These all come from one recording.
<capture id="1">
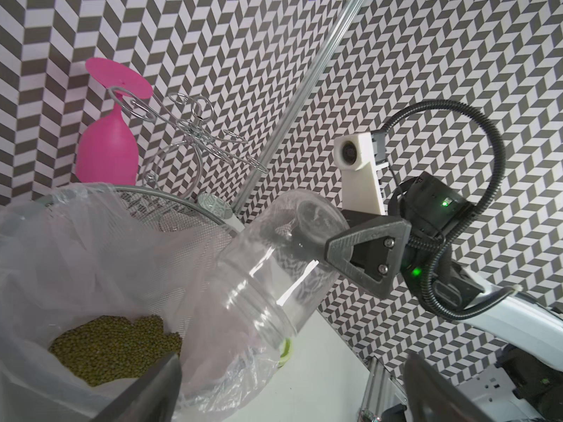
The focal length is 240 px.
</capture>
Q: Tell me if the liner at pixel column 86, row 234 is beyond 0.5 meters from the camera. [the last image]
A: Nope.
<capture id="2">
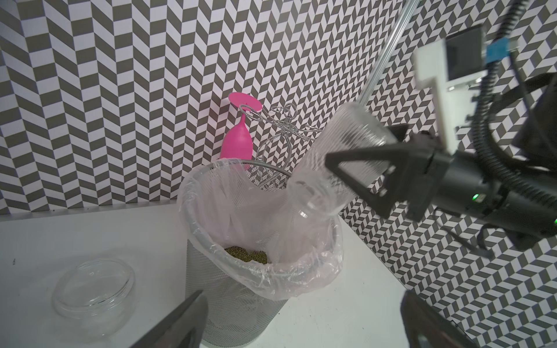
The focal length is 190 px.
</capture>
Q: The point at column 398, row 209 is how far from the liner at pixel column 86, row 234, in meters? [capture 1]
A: 0.349
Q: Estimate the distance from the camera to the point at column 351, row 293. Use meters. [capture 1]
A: 0.751
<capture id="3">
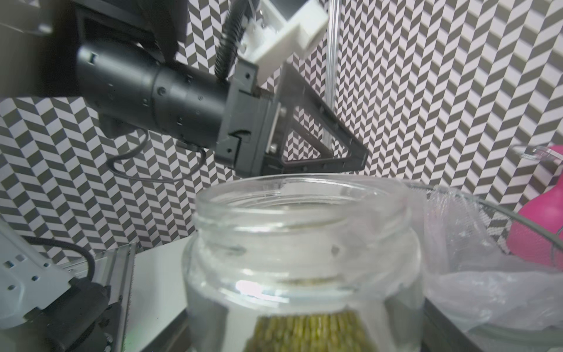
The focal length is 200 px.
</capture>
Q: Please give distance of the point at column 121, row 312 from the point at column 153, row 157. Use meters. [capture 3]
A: 0.333
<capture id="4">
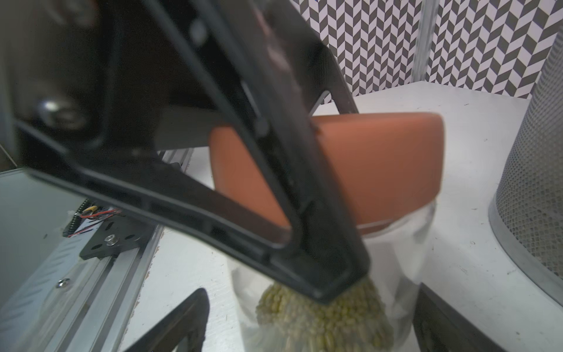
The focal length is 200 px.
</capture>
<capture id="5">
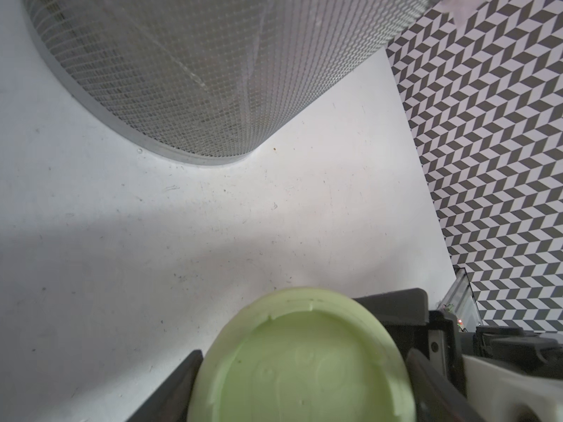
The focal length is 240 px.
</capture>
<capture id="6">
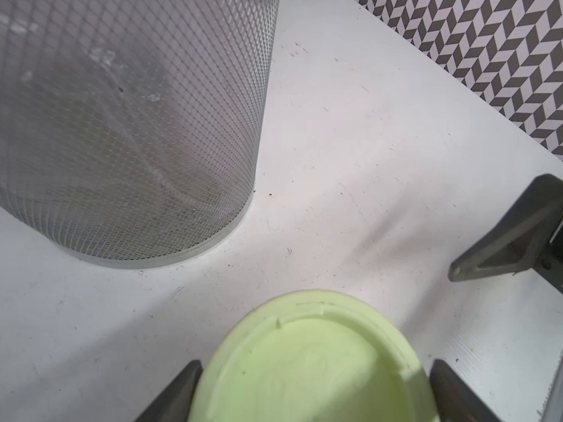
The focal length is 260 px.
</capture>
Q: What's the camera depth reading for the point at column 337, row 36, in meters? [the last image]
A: 0.496
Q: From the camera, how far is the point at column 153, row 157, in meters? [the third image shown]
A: 0.526
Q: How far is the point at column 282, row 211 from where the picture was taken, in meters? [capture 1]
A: 0.185
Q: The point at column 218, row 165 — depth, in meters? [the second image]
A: 0.327
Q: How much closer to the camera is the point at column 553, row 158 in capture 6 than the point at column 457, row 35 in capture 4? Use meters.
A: 0.096
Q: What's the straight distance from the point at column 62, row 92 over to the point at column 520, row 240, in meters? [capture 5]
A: 0.770
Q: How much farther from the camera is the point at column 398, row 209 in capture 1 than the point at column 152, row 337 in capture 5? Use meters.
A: 0.124
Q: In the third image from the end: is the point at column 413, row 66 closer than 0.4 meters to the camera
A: Nope.
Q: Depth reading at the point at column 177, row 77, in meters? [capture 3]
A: 0.136
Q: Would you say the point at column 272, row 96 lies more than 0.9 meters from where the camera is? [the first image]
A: Nope.
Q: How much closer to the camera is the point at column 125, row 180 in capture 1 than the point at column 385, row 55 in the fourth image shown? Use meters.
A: 0.194
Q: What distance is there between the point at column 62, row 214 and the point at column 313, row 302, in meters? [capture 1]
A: 0.242
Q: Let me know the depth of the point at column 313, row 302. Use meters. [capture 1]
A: 0.175
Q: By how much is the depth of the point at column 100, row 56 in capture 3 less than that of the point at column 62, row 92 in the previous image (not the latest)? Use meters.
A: 0.037
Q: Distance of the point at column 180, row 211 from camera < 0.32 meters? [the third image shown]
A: Nope.
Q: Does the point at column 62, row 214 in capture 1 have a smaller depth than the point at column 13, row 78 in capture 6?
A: Nope.
